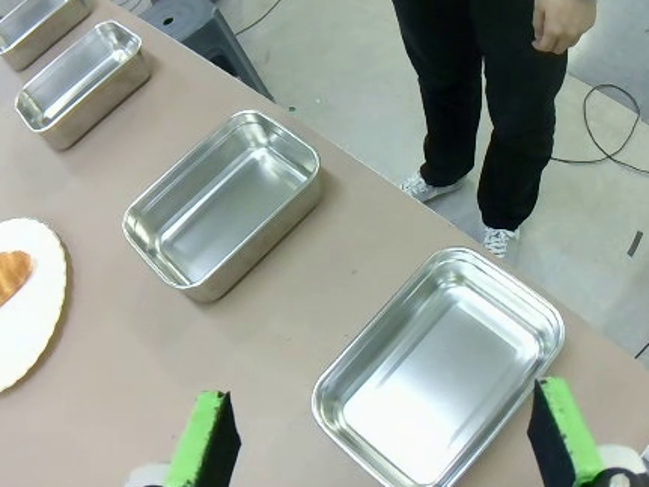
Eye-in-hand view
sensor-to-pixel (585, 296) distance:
134 centimeters.
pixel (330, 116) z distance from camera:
181 centimeters.
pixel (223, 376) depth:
48 centimeters.
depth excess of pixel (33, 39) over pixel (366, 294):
28 centimeters.
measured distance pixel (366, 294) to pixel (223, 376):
15 centimeters.
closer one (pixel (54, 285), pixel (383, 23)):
Pixel (54, 285).
